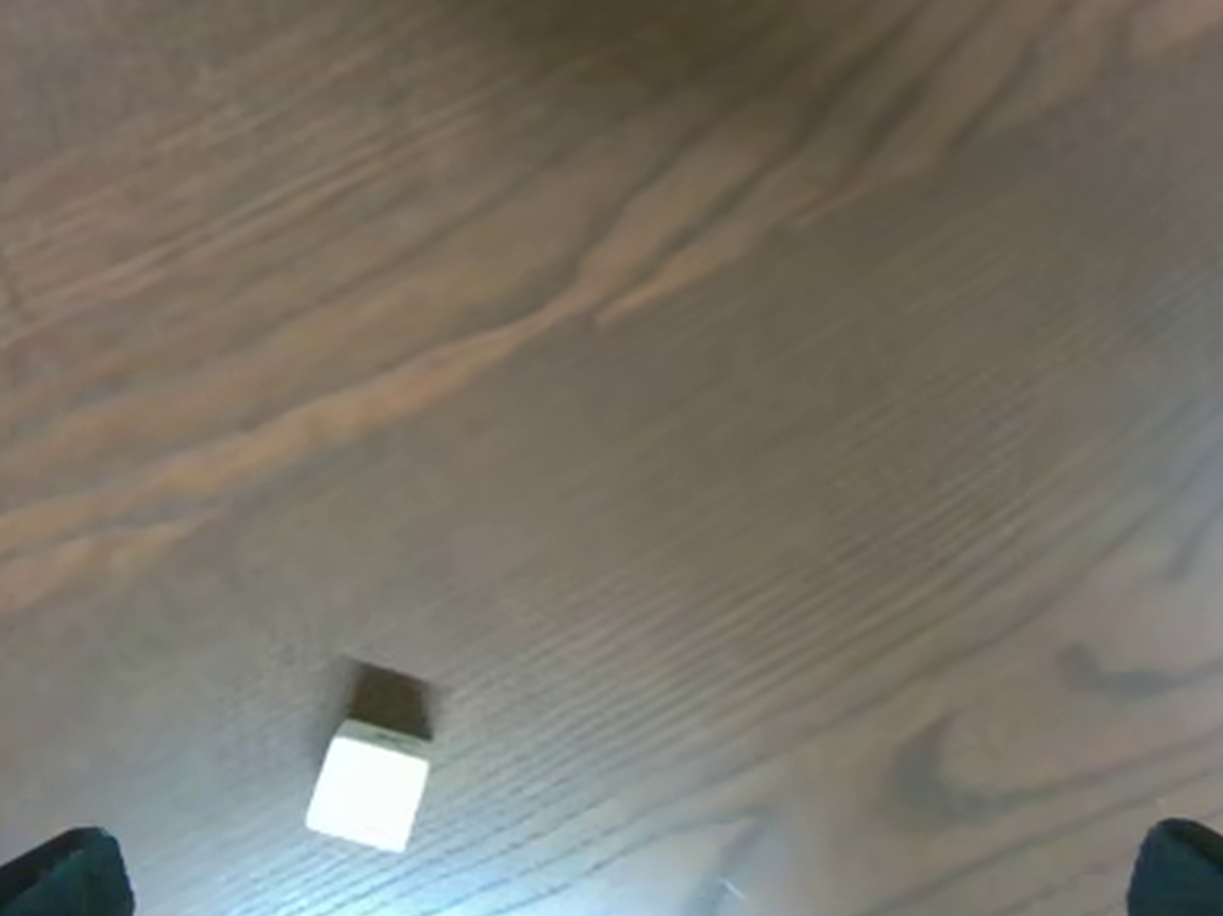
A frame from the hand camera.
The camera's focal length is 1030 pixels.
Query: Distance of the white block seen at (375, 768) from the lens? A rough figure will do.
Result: 32 cm.
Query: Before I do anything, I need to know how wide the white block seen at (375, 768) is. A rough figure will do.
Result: 3 cm.
